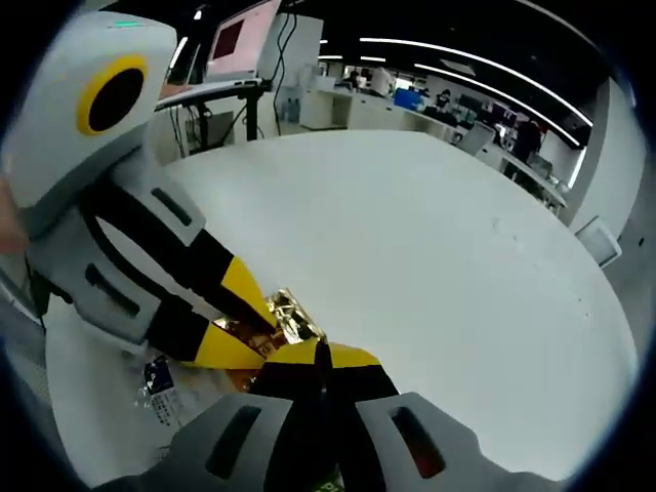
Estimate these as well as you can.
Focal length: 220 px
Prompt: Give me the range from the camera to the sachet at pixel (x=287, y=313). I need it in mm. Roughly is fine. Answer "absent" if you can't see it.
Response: approx. 137mm

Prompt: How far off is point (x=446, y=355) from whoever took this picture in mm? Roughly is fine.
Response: approx. 122mm

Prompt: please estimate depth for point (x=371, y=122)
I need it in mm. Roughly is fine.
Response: approx. 2279mm

